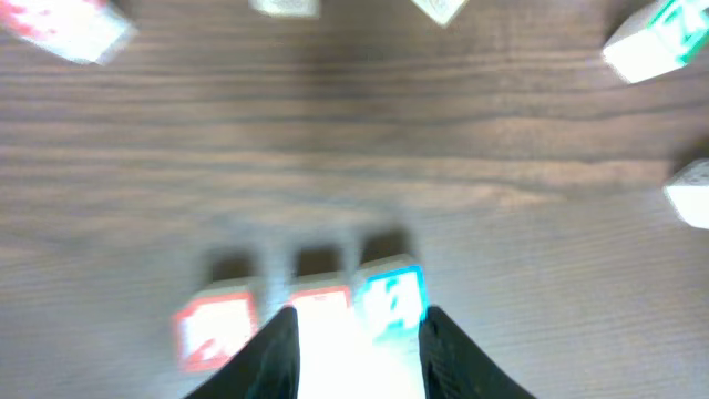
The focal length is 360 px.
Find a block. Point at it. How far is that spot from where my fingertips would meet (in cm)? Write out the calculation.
Where the fingertips would meet: pixel (353, 327), depth ≈ 9.5 cm
Block: pixel (688, 187), depth ≈ 21.0 cm
Ahead = object depth - fingertip depth = 21.0 - 9.5 = 11.5 cm
Right of the fingertips ≈ 19.7 cm
Down from the fingertips ≈ -4.1 cm
Total distance = sqrt(ahead^2 + right^2 + down^2) = sqrt(11.5^2 + 19.7^2 + (-4.1)^2) = 23.2 cm
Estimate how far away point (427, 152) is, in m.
0.209
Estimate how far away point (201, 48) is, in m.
0.195
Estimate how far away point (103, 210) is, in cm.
19.4
